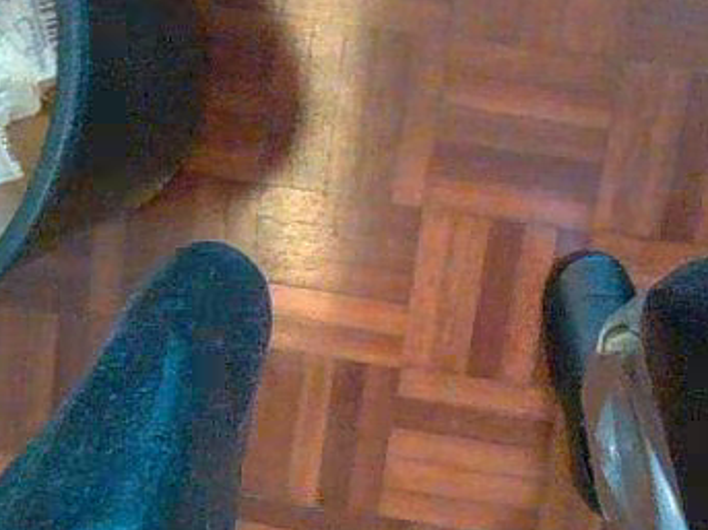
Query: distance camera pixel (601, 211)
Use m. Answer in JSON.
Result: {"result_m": 0.622}
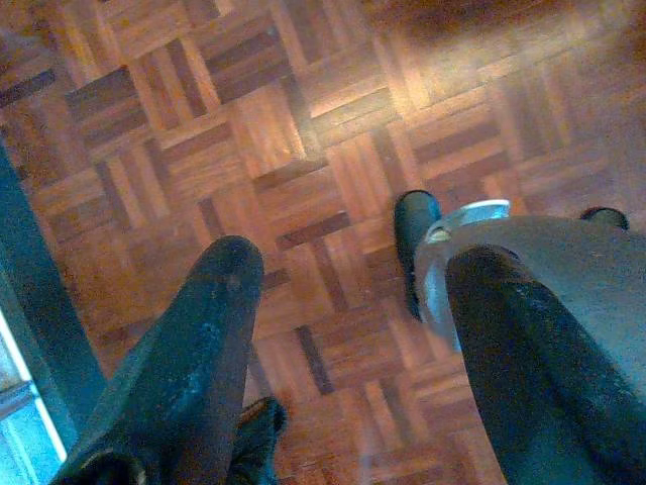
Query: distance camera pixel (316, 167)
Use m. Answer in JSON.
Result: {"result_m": 0.643}
